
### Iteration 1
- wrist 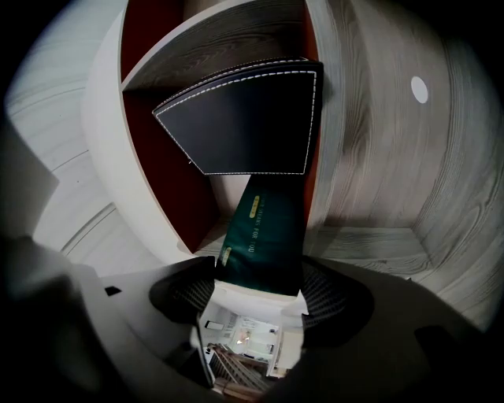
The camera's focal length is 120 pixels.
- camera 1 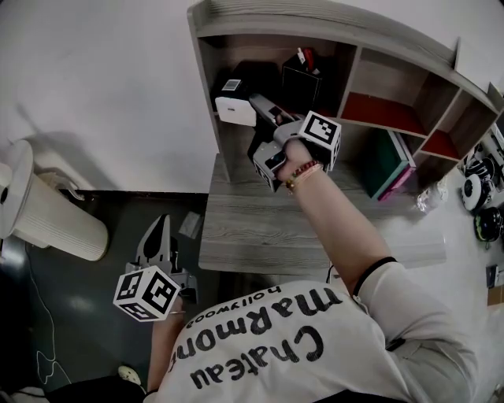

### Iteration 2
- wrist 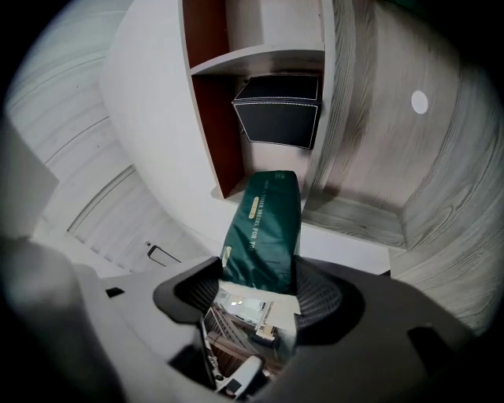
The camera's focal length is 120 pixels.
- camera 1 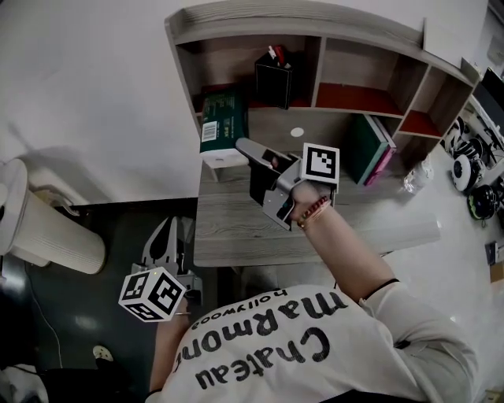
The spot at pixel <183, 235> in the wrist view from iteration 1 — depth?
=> 204 mm
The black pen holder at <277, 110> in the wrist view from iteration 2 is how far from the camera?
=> 130 mm
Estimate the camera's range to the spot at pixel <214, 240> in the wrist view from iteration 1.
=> 253 mm
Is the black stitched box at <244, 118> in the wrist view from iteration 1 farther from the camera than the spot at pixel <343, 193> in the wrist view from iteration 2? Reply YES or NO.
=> NO
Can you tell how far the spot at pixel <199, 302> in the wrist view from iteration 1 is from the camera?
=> 61 mm
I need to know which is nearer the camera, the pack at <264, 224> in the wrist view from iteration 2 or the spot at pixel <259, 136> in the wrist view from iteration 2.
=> the pack at <264, 224> in the wrist view from iteration 2
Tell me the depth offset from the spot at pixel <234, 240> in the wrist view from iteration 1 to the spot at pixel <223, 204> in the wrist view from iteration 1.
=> 205 mm
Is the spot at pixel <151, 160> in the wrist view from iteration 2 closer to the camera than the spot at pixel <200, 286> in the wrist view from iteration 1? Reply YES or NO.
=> NO
